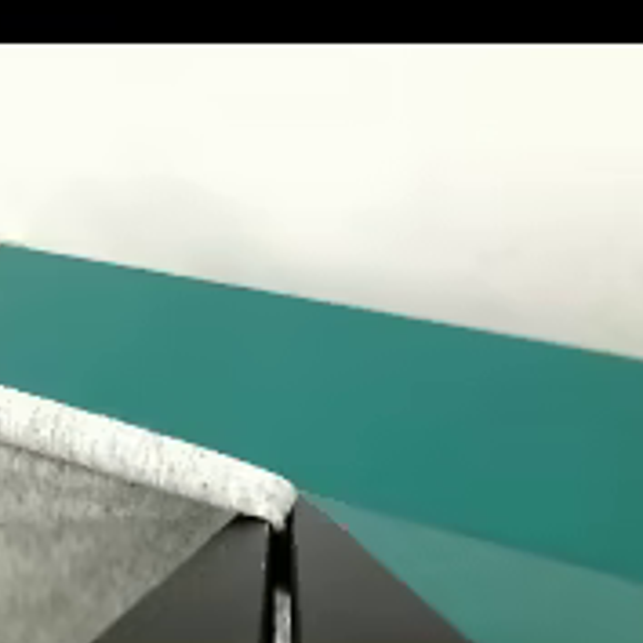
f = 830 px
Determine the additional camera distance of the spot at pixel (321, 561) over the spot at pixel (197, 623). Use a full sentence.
The depth gap between the spot at pixel (197, 623) and the farther spot at pixel (321, 561) is 0.027 meters.
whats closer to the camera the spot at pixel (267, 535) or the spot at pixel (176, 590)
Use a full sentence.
The spot at pixel (267, 535) and the spot at pixel (176, 590) differ in depth, and the closer of them is the spot at pixel (176, 590).
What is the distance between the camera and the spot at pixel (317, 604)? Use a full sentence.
Looking through the camera, the spot at pixel (317, 604) is about 0.119 meters away.
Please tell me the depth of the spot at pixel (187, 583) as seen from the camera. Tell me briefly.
The spot at pixel (187, 583) sits 0.119 meters from the camera.
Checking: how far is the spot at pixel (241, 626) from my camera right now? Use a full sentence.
The depth at the spot at pixel (241, 626) is 0.107 meters.
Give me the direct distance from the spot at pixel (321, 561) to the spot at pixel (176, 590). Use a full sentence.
The real-world distance between the spot at pixel (321, 561) and the spot at pixel (176, 590) is approximately 0.027 meters.
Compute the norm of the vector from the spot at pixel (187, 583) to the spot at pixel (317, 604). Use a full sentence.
Taking depth into account, the spot at pixel (187, 583) and the spot at pixel (317, 604) are 0.019 meters apart.
